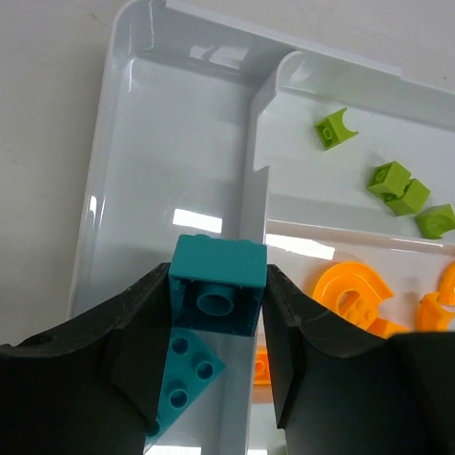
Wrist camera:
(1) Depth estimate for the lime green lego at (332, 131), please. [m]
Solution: 0.199 meters.
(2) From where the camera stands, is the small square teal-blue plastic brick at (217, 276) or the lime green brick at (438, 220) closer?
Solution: The small square teal-blue plastic brick.
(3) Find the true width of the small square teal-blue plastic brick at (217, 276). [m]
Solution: 0.033 meters.
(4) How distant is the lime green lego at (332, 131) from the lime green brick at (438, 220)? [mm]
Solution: 83 millimeters.
